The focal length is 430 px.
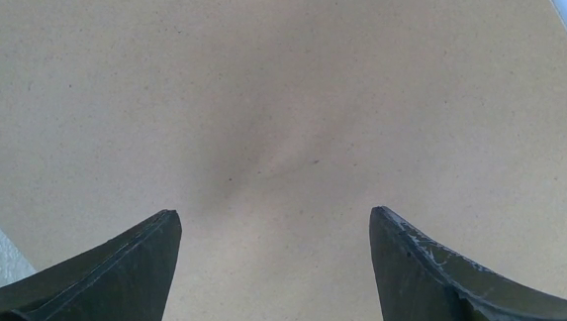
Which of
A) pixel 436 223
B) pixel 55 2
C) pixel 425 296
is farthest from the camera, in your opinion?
pixel 436 223

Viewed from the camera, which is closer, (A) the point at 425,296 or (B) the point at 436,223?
(A) the point at 425,296

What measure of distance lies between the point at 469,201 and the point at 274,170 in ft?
0.357

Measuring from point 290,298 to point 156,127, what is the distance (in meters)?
0.117

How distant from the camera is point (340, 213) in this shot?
230 mm

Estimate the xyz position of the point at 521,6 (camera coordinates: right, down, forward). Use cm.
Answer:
(12.7, -8.2, 21.7)

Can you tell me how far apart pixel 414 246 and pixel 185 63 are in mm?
153

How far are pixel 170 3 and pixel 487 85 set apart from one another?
170 mm

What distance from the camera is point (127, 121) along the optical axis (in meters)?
0.218

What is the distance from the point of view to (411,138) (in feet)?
0.738

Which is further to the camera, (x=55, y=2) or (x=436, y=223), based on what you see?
(x=436, y=223)

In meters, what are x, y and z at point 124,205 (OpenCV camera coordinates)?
(-0.083, 0.023, 0.225)

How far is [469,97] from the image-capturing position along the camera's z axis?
223mm

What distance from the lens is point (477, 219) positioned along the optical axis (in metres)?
0.233

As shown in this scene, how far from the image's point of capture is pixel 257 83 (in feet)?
0.712

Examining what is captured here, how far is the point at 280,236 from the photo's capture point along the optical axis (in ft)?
0.756

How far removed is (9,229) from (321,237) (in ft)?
0.535

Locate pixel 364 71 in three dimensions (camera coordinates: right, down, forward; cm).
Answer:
(4.2, -4.6, 21.8)

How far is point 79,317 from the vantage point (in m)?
0.080

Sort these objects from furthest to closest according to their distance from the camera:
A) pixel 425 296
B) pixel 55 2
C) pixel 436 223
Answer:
pixel 436 223
pixel 55 2
pixel 425 296

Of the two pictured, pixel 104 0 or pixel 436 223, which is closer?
pixel 104 0

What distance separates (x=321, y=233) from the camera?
9.10 inches

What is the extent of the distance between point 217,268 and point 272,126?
0.082 metres
